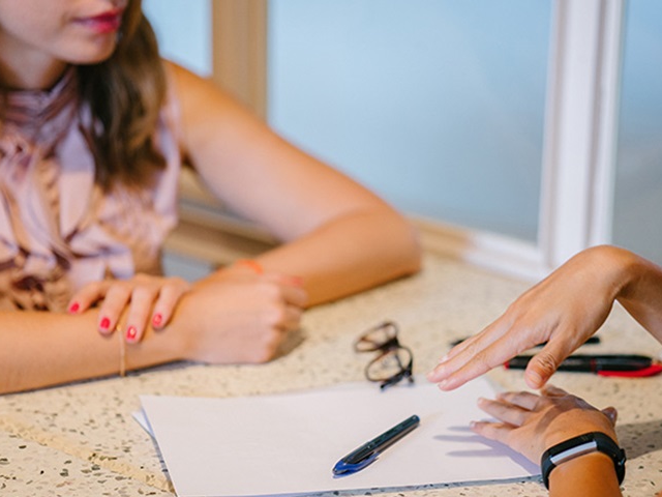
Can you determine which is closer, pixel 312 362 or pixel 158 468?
pixel 158 468

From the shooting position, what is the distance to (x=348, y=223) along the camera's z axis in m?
1.52

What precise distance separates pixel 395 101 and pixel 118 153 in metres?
0.59

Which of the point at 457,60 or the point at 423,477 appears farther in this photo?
the point at 457,60

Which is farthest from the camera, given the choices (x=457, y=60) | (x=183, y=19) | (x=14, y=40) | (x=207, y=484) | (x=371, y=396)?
(x=183, y=19)

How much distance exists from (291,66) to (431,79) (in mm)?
403

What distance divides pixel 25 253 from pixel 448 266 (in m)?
0.62

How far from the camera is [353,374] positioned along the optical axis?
1215mm

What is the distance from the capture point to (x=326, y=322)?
1.40 meters

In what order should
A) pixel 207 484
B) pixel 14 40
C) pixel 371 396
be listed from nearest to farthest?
pixel 207 484 < pixel 371 396 < pixel 14 40

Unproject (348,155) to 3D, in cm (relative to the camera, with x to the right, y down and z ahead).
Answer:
(3, -17, 205)

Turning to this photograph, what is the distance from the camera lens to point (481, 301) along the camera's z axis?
1.48 metres

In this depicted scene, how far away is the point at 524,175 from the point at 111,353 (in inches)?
29.2

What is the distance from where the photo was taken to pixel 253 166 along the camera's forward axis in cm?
157

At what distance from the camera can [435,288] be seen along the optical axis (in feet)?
5.04

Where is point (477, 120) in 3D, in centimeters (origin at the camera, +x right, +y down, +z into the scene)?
(23, -20, 171)

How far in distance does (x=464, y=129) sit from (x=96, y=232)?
0.63 m

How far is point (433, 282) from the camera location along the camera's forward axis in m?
1.57

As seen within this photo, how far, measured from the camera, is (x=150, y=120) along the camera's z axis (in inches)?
58.6

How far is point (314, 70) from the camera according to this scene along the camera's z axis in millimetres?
2055

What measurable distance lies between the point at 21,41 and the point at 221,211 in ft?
2.70

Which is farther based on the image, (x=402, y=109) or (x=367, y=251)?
(x=402, y=109)

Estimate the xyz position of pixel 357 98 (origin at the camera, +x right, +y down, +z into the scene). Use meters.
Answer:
(0.05, -0.27, 1.98)
